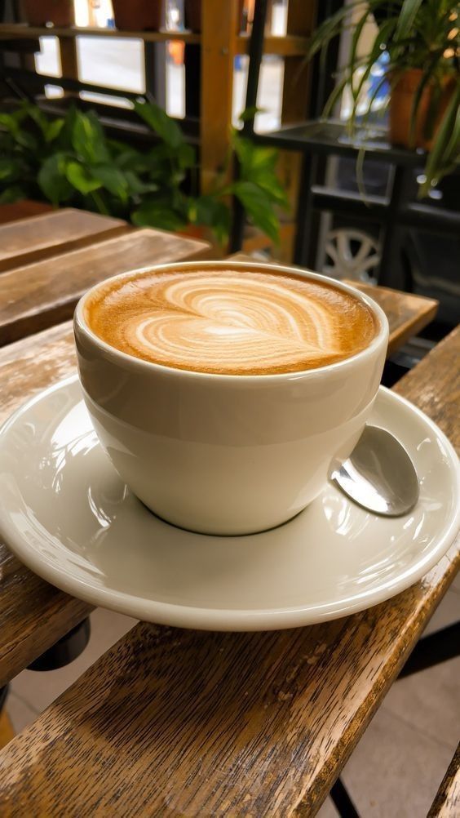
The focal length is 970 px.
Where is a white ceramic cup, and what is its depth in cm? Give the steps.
Position in the image: (225, 425)
Endpoints: (93, 423), (363, 428)
Span in the image = sqrt((363 - 93)^2 + (428 - 423)^2) = 270 px
Real span: about 8.3 cm
Depth = focal length * real span / span in the image = 970 * 8.3 / 270 = 29.8 cm
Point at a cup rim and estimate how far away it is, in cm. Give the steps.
Position in the image: (220, 375)
Endpoints: (73, 318), (387, 326)
Span in the image = sqrt((387 - 73)^2 + (326 - 318)^2) = 314 px
Real span: about 9.9 cm
Depth = focal length * real span / span in the image = 970 * 9.9 / 314 = 30.6 cm
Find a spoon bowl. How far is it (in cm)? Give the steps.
Position in the image: (379, 474)
Endpoints: (359, 440), (403, 514)
Span in the image = sqrt((403 - 359)^2 + (514 - 440)^2) = 86 px
Real span: about 3.0 cm
Depth = focal length * real span / span in the image = 970 * 3.0 / 86 = 33.8 cm
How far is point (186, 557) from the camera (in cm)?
29.9
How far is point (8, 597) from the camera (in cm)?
29.6
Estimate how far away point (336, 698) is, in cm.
27.6
